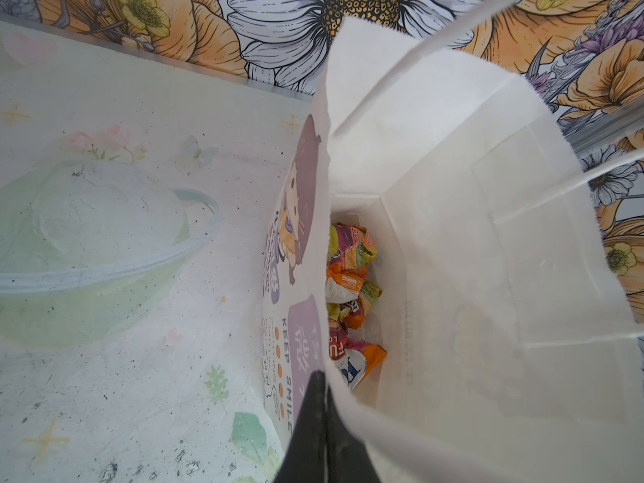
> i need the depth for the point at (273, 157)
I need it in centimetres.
40.0 centimetres
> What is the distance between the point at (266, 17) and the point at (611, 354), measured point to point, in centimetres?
47.0 centimetres
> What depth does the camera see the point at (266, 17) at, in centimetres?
36.1 centimetres
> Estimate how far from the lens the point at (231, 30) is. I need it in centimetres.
37.7 centimetres
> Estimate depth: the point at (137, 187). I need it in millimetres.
331 millimetres
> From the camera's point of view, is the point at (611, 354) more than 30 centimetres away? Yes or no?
no
